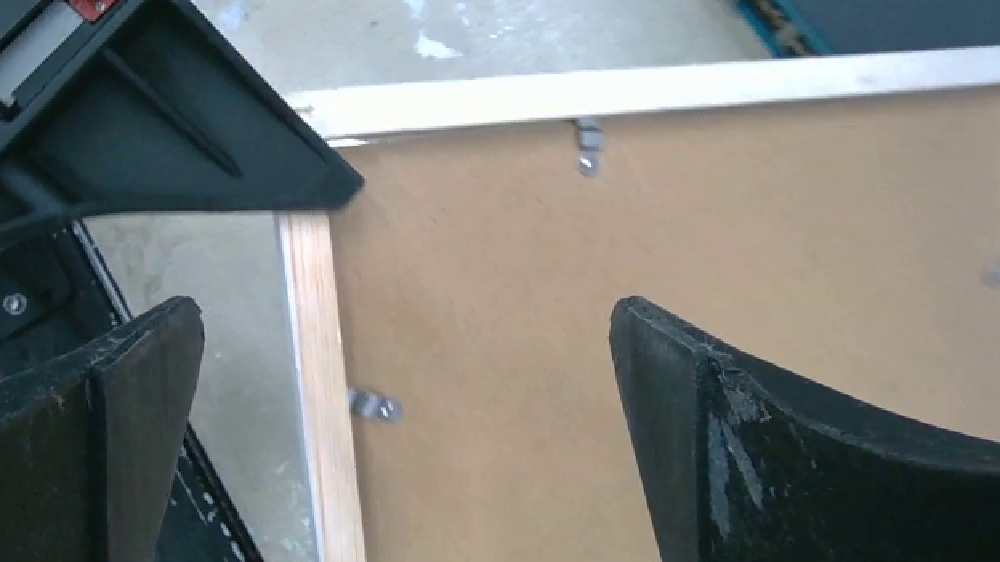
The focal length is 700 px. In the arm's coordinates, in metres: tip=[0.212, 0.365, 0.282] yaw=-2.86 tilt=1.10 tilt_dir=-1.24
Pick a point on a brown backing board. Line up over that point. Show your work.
Brown backing board: at (803, 223)
Where the gripper would land: (432, 334)
Error right in the picture ≈ 0.142 m
Error up in the picture ≈ 0.043 m
Picture right, in the arm's axes = (cos(yaw), sin(yaw)) = (cos(-2.86), sin(-2.86)) = (-0.961, -0.278)
Picture up, in the arm's axes = (-sin(yaw), cos(yaw)) = (0.278, -0.961)
Move = error right × picture right + error up × picture up = 0.142 × (-0.961, -0.278) + 0.043 × (0.278, -0.961) = (-0.125, -0.081) m
New position = tip + move = (0.212, 0.365) + (-0.125, -0.081) = (0.087, 0.284) m
Length of the move = √((-0.125)² + (-0.081)²) = 0.149 m
Already lined up (within 0.02 m)? 0.149 ≥ 0.02, so no
